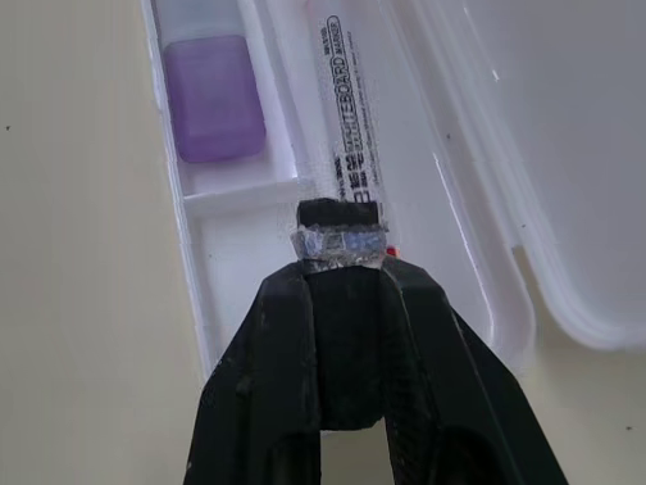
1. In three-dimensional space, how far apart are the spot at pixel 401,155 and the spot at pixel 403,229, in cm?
Around 2.5 centimeters.
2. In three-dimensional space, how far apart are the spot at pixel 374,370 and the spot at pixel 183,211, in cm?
Around 8.8 centimeters.
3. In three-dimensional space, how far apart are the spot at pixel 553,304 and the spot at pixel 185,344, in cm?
Around 10.3 centimeters.
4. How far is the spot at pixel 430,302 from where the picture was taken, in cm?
Around 7.7 centimeters.
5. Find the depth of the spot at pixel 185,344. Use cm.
Around 14.4 centimeters.
